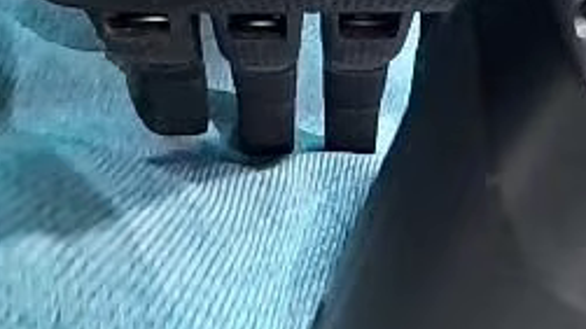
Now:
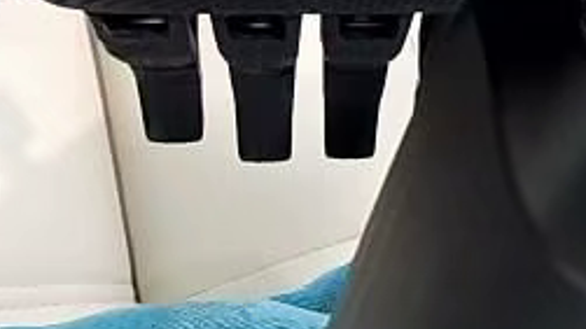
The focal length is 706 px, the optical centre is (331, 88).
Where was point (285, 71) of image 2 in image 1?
on the gripper
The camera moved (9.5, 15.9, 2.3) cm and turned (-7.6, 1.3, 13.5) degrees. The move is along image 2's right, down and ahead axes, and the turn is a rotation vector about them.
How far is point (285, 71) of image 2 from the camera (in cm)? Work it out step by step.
In image 1: it moves with the camera, so can't triangulate
Depth by eye ≈ 14.5 cm
